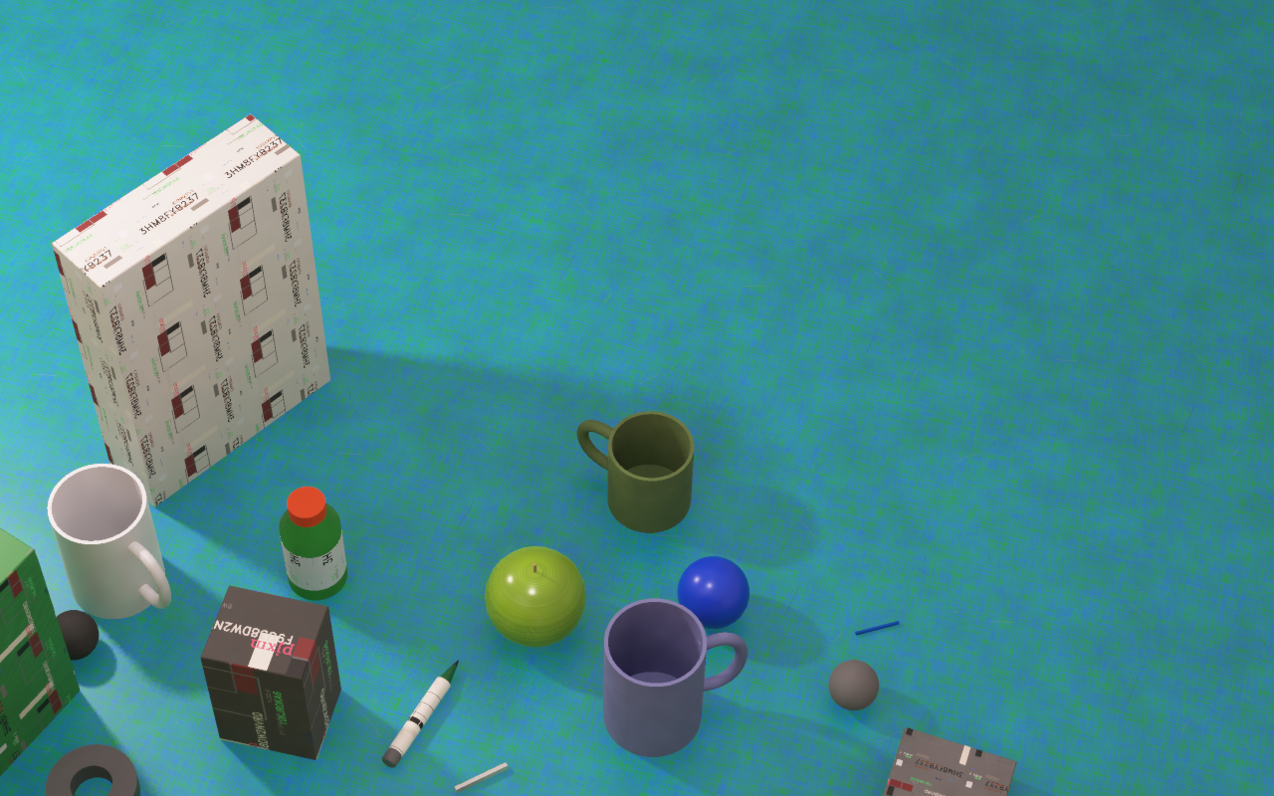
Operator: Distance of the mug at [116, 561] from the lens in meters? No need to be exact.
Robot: 1.9 m
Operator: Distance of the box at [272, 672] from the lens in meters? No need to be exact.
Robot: 1.8 m
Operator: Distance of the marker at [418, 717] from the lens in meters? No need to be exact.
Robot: 1.9 m
